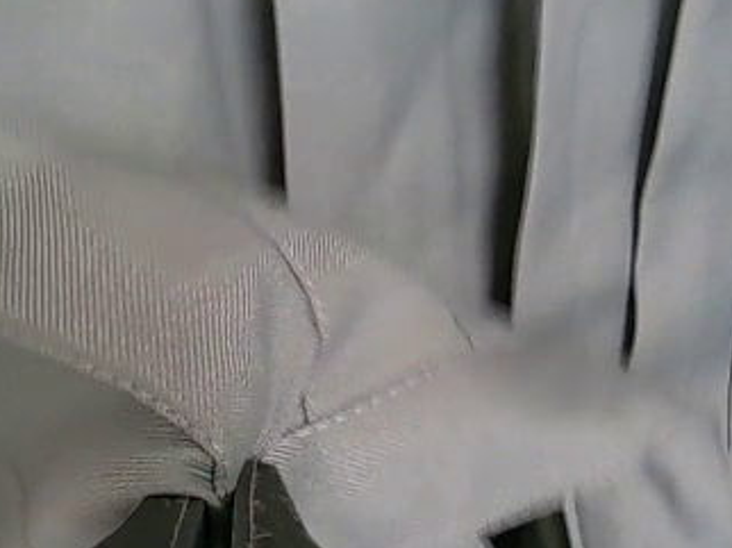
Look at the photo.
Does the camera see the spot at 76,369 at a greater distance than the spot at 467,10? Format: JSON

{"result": false}

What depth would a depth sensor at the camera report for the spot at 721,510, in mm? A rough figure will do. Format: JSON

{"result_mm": 312}

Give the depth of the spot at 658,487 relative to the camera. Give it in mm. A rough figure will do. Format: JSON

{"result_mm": 293}

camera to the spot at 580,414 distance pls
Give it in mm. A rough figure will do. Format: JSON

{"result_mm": 253}

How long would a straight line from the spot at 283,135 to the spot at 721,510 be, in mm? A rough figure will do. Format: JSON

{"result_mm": 207}

